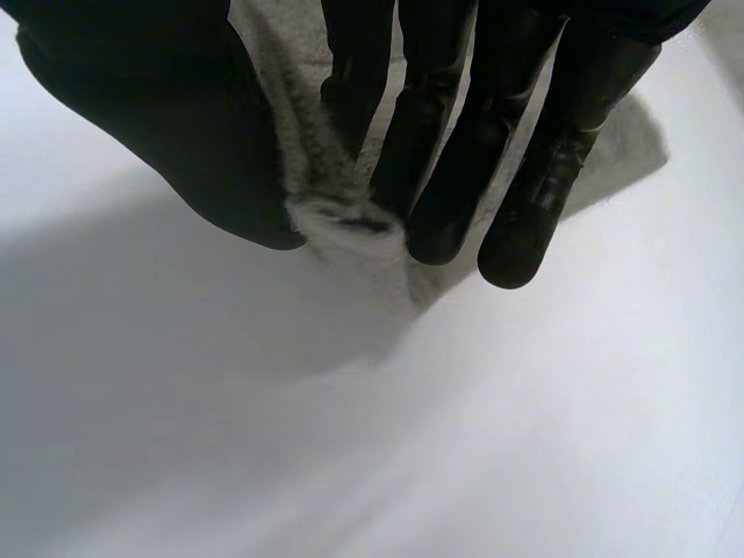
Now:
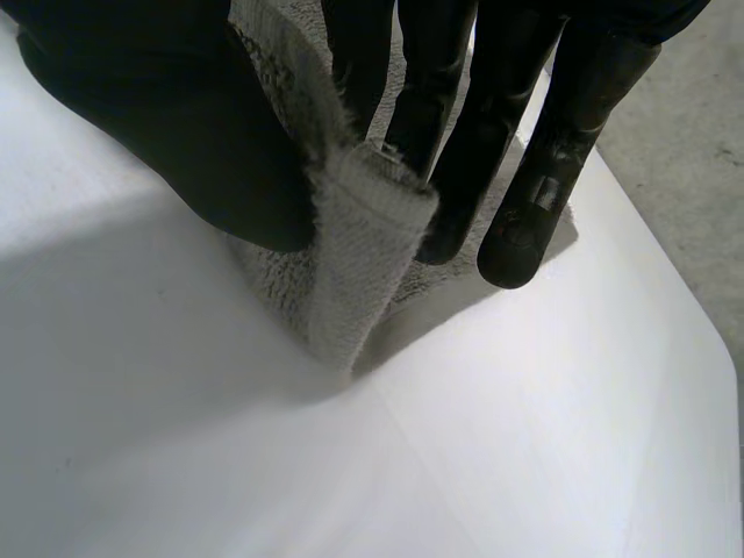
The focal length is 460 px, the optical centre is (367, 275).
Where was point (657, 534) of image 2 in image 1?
out of view
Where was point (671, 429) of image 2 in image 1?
out of view
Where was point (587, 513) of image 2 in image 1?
[697, 477]
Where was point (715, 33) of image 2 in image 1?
out of view
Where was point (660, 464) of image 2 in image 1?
out of view
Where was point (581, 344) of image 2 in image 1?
[711, 323]
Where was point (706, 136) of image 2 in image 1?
out of view
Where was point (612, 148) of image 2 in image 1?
out of view
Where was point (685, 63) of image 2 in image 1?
out of view
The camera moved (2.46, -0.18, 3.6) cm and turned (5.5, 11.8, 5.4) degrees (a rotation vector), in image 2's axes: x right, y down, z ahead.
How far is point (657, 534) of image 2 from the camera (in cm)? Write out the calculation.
Same point in image 1: out of view, so can't triangulate
Estimated depth: about 27.2 cm
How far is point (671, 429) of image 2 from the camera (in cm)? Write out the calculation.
Same point in image 1: out of view, so can't triangulate
Estimated depth: about 35.1 cm
